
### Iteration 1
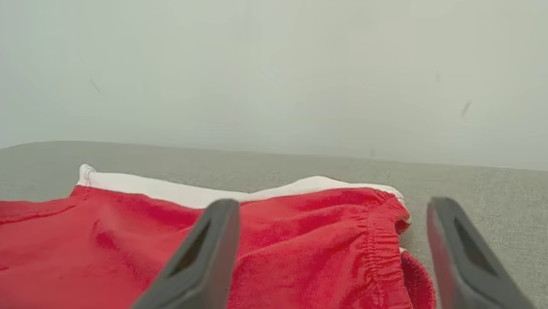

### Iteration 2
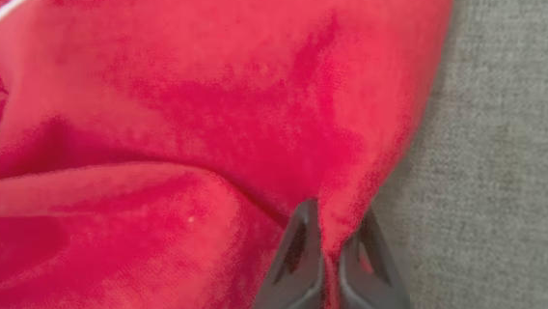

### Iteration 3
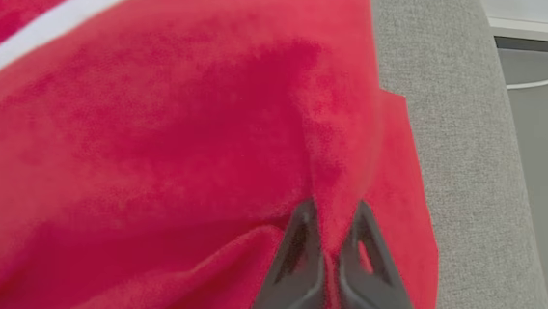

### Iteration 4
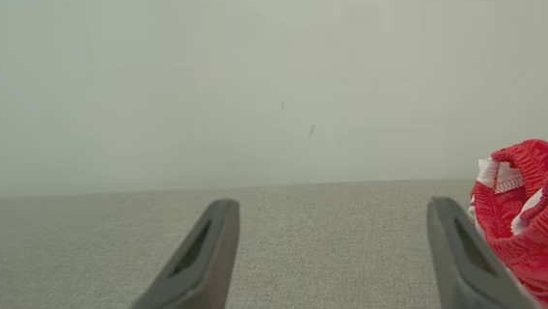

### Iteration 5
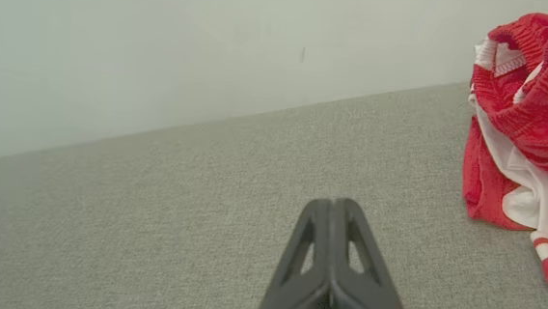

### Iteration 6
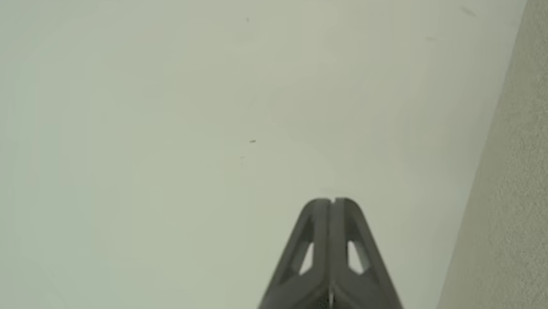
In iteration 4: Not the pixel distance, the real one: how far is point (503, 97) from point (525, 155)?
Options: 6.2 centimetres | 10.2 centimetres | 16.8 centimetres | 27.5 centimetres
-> 27.5 centimetres
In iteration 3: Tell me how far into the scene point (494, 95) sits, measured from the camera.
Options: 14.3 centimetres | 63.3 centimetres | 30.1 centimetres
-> 30.1 centimetres
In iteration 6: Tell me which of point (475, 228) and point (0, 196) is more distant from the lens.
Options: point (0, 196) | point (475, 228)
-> point (0, 196)
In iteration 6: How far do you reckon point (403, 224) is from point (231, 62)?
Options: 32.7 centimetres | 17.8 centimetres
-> 32.7 centimetres
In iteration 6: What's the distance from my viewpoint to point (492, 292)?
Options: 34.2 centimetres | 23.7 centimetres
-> 34.2 centimetres
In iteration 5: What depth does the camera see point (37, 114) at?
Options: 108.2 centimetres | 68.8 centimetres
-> 68.8 centimetres
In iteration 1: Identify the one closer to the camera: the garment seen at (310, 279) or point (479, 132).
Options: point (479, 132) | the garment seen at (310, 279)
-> the garment seen at (310, 279)
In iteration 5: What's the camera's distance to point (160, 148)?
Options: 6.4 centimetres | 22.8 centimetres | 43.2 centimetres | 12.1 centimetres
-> 43.2 centimetres
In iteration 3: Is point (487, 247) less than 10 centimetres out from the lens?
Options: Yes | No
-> No
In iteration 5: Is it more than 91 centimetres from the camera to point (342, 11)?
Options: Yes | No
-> No
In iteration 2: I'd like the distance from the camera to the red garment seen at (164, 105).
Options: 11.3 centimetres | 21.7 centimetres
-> 11.3 centimetres
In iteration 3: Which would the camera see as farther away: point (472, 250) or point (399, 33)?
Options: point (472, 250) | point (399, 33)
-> point (399, 33)
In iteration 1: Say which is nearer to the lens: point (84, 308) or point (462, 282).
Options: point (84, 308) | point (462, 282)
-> point (462, 282)
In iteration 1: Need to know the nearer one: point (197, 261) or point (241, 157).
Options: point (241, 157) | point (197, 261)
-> point (197, 261)
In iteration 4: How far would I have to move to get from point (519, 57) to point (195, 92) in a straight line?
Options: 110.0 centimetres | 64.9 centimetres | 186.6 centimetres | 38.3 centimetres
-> 38.3 centimetres
